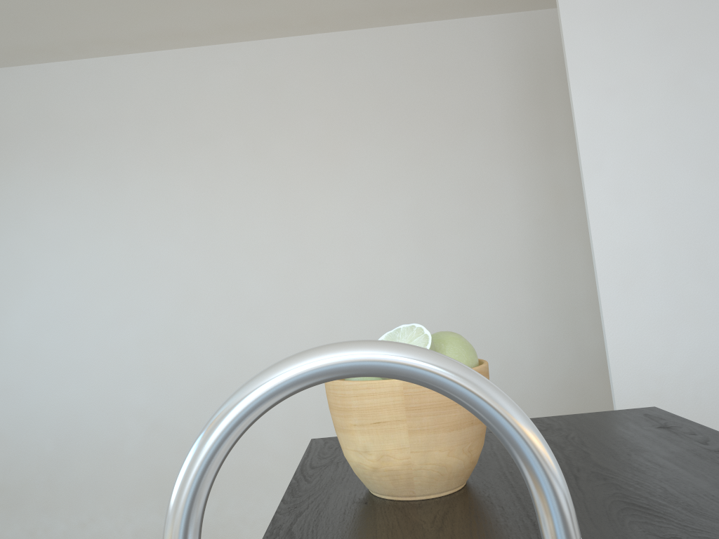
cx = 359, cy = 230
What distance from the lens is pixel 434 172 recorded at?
340 cm

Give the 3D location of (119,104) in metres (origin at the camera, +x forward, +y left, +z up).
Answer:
(3.50, 1.35, 0.71)

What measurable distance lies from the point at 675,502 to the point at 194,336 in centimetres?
299

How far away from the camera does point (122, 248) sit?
3.41m

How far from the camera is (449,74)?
11.4 feet

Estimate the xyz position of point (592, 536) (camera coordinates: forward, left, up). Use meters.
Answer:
(0.56, -0.21, -0.28)

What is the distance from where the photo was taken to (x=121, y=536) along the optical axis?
10.6 ft

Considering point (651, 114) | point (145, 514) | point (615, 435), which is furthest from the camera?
point (145, 514)

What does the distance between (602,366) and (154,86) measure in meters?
2.88

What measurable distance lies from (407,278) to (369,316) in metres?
0.28

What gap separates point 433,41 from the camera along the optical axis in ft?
11.4

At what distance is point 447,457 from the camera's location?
69 cm

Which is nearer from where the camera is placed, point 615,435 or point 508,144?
point 615,435

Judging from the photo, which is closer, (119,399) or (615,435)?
(615,435)

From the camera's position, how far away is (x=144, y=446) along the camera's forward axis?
3285mm

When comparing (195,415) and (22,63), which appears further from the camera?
(22,63)

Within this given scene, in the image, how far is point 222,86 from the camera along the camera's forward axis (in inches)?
138

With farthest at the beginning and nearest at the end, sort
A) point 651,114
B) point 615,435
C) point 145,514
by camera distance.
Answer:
point 145,514, point 651,114, point 615,435

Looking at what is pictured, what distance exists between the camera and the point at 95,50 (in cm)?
344

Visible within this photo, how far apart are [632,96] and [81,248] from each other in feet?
9.32

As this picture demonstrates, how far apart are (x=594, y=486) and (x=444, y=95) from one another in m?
2.95

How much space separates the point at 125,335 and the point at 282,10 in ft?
6.27

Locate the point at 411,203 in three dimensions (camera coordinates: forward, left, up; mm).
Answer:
(3385, -281, 148)
